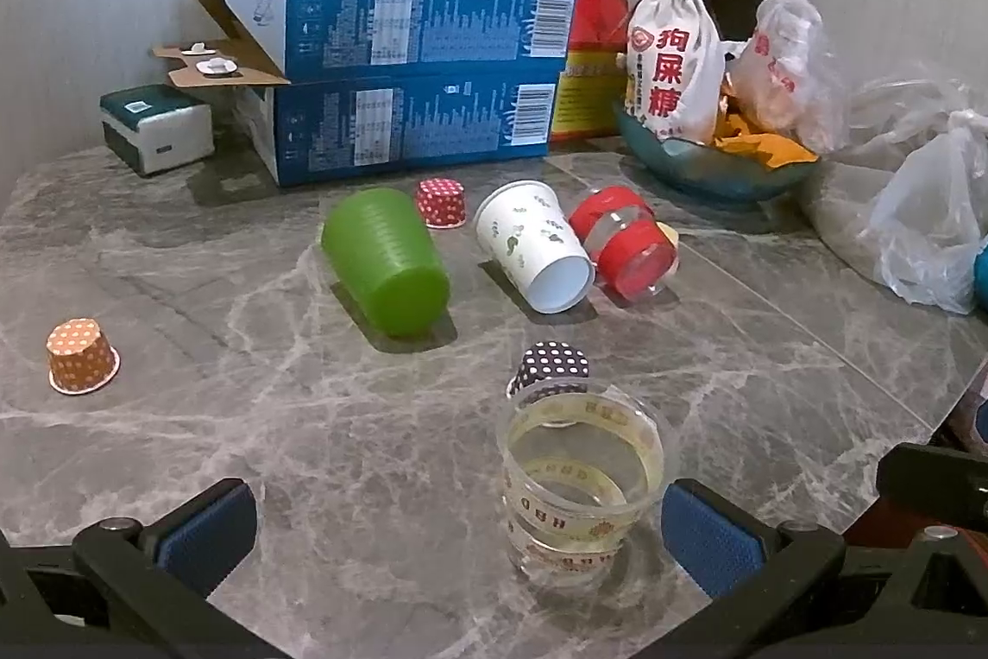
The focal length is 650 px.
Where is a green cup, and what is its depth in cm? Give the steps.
Pixel: (378, 245)
Endpoints: (351, 195), (426, 330)
Apparent size = sqrt((426 - 351)^2 + (330 - 195)^2) = 154 px
Real size ≈ 10.3 cm
Distance = focal length * real size / apparent size = 650 * 10.3 / 154 = 43.5 cm
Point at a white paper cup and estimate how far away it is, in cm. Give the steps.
Pixel: (522, 226)
Endpoints: (500, 187), (566, 309)
Apparent size = sqrt((566 - 500)^2 + (309 - 187)^2) = 139 px
Real size ≈ 9.9 cm
Distance = focal length * real size / apparent size = 650 * 9.9 / 139 = 46.3 cm
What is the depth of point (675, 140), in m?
0.579
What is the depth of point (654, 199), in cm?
63.9
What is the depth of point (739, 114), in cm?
66.7
